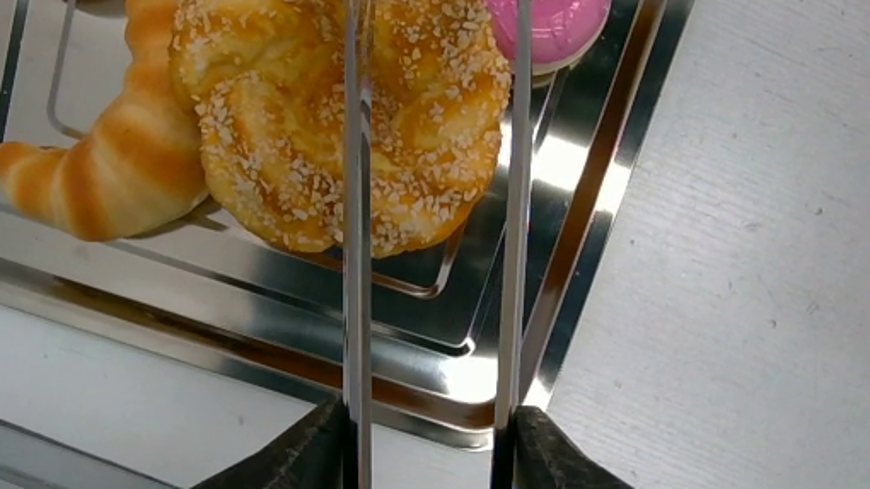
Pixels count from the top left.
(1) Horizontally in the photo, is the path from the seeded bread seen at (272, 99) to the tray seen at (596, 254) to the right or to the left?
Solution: Right
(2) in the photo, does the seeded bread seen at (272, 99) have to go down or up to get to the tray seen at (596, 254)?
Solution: Down
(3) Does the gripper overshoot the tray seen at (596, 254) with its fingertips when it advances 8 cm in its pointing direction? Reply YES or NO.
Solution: NO
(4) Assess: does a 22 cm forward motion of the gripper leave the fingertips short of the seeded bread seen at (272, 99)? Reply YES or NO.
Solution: NO
